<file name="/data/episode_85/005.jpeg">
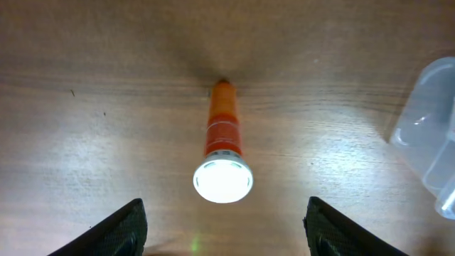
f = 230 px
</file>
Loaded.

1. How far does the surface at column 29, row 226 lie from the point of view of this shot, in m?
0.363 meters.
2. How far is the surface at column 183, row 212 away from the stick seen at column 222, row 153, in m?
0.247 meters.
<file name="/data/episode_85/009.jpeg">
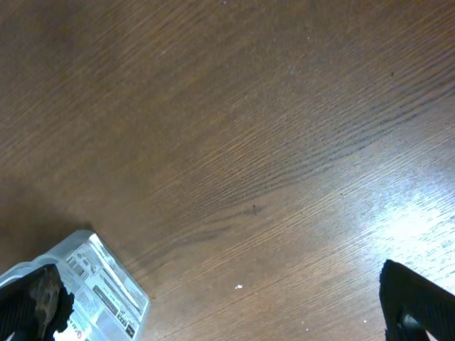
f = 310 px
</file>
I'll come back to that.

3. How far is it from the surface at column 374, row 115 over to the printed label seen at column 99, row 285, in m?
0.282 meters.
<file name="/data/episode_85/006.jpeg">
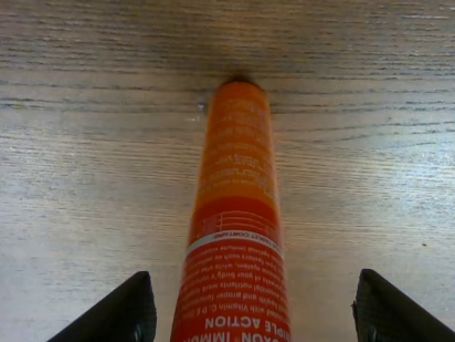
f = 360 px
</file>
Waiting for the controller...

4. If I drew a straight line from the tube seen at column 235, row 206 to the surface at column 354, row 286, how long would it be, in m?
0.191 meters.
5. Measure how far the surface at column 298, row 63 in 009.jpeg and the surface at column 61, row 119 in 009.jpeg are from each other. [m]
0.224 meters.
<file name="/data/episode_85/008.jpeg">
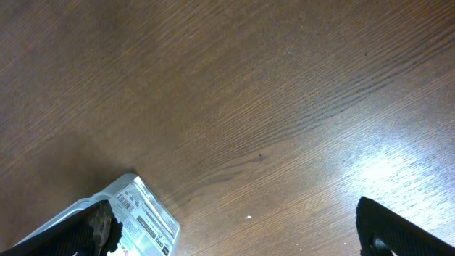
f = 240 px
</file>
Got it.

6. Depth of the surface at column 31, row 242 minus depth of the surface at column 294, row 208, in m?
-0.247 meters.
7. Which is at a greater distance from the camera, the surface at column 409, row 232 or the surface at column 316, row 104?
The surface at column 316, row 104.
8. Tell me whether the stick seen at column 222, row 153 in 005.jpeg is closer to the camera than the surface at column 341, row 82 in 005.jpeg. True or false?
True.
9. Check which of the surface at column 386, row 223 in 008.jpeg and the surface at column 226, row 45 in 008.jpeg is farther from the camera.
The surface at column 226, row 45 in 008.jpeg.
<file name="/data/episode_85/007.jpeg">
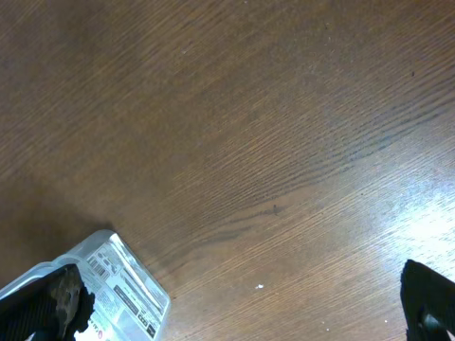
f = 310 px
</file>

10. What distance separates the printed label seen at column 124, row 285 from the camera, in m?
0.271 meters.
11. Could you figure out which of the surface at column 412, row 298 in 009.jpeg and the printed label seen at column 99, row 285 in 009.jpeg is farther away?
The printed label seen at column 99, row 285 in 009.jpeg.
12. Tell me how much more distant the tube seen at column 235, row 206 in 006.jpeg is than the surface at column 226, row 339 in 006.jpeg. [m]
0.027 meters.
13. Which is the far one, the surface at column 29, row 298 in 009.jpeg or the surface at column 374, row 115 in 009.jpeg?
The surface at column 374, row 115 in 009.jpeg.
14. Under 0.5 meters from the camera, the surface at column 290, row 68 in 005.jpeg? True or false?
True.
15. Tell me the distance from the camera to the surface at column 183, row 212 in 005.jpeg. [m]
0.348 meters.
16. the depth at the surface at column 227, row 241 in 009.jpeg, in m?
0.306 meters.
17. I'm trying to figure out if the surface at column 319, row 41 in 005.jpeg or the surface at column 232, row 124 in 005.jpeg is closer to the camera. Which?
The surface at column 232, row 124 in 005.jpeg.
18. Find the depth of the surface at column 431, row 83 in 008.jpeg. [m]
0.261 meters.
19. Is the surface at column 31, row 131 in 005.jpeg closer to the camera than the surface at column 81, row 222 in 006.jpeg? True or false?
False.
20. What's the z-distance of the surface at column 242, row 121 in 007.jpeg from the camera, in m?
0.280 meters.
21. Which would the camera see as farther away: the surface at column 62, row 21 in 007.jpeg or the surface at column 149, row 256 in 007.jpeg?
The surface at column 149, row 256 in 007.jpeg.
